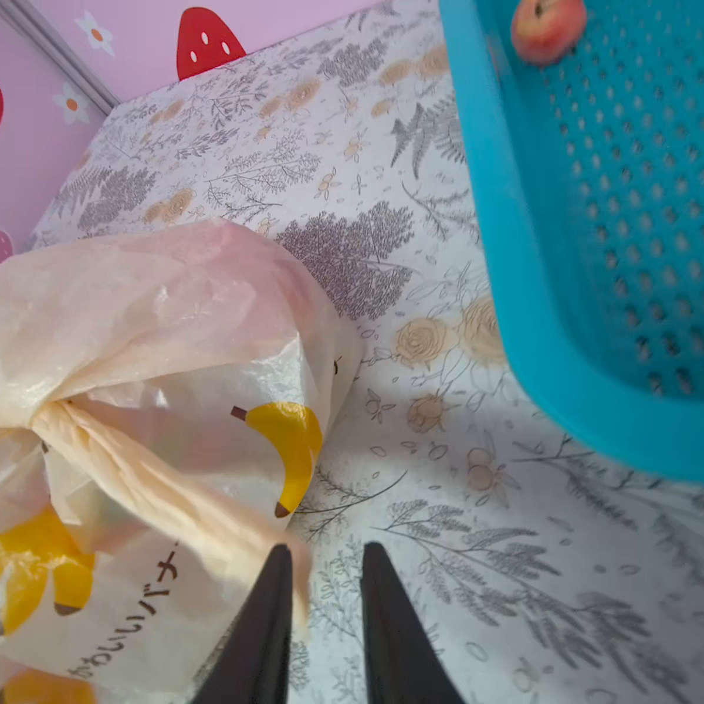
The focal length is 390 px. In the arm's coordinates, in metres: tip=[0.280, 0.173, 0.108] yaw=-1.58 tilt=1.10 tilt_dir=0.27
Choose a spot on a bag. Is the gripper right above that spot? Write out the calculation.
Bag: pixel (38, 487)
Where the gripper would land: (431, 585)
Gap right in the picture ≈ -0.112 m
Gap up in the picture ≈ 0.028 m
Picture right, in the arm's axes = (cos(yaw), sin(yaw)) = (cos(-1.58), sin(-1.58)) = (-0.009, -1.000)
Picture up, in the arm's axes = (-sin(yaw), cos(yaw)) = (1.000, -0.009)
Move = gap right × picture right + gap up × picture up = -0.112 × (-0.009, -1.000) + 0.028 × (1.000, -0.009) = (0.029, 0.112) m
Target = tip + move = (0.280, 0.173) + (0.029, 0.112) = (0.309, 0.285) m
Length of the move = √(0.029² + 0.112²) = 0.116 m
Lined up (within 0.02 m)? 0.116 ≥ 0.02, so no
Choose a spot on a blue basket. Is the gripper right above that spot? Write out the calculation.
Blue basket: pixel (683, 167)
Where the gripper would land: (431, 585)
Gap right in the picture ≈ 0.149 m
Gap up in the picture ≈ 0.159 m
Picture right, in the arm's axes = (cos(yaw), sin(yaw)) = (cos(-1.58), sin(-1.58)) = (-0.009, -1.000)
Picture up, in the arm's axes = (-sin(yaw), cos(yaw)) = (1.000, -0.009)
Move = gap right × picture right + gap up × picture up = 0.149 × (-0.009, -1.000) + 0.159 × (1.000, -0.009) = (0.158, -0.150) m
Target = tip + move = (0.280, 0.173) + (0.158, -0.150) = (0.438, 0.023) m
Length of the move = √(0.158² + (-0.150)²) = 0.218 m
Lined up (within 0.02 m)? 0.218 ≥ 0.02, so no
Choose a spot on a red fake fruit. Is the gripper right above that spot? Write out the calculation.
Red fake fruit: pixel (547, 27)
Where the gripper would land: (431, 585)
Gap right in the picture ≈ 0.121 m
Gap up in the picture ≈ 0.269 m
Picture right, in the arm's axes = (cos(yaw), sin(yaw)) = (cos(-1.58), sin(-1.58)) = (-0.009, -1.000)
Picture up, in the arm's axes = (-sin(yaw), cos(yaw)) = (1.000, -0.009)
Move = gap right × picture right + gap up × picture up = 0.121 × (-0.009, -1.000) + 0.269 × (1.000, -0.009) = (0.268, -0.123) m
Target = tip + move = (0.280, 0.173) + (0.268, -0.123) = (0.548, 0.050) m
Length of the move = √(0.268² + (-0.123)²) = 0.295 m
Lined up (within 0.02 m)? 0.295 ≥ 0.02, so no
